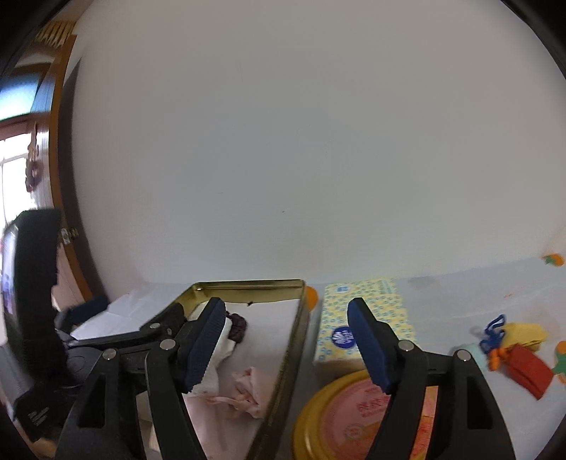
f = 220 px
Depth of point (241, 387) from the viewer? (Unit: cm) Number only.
15.2

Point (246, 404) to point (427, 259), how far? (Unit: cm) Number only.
31.8

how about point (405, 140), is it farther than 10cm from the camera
yes

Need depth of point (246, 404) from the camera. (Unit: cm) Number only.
13.6

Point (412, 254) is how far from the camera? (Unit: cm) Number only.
29.9

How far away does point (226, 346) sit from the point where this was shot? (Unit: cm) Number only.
22.1

